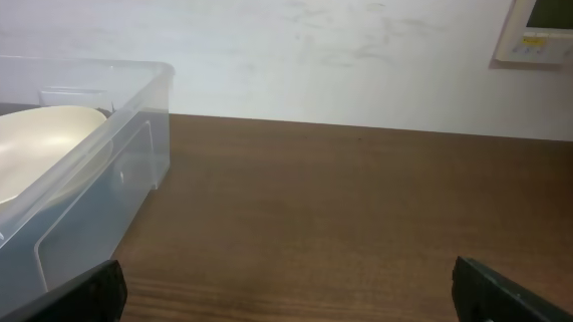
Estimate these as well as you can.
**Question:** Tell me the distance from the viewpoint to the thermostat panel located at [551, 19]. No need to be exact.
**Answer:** 0.51 m.

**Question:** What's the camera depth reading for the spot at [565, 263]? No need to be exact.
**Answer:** 0.35 m.

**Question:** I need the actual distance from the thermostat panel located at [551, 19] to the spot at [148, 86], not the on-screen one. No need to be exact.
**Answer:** 0.61 m.

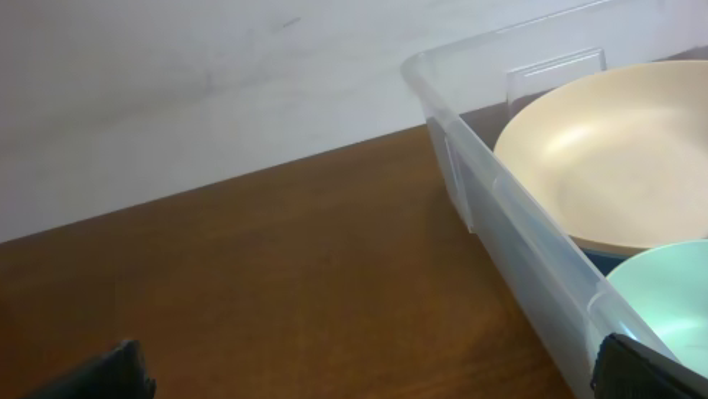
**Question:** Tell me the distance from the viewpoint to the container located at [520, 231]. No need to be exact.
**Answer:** 0.18 m.

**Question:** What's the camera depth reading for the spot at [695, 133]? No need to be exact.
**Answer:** 0.34 m.

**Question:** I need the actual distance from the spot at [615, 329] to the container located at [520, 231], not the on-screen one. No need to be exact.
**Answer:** 0.06 m.

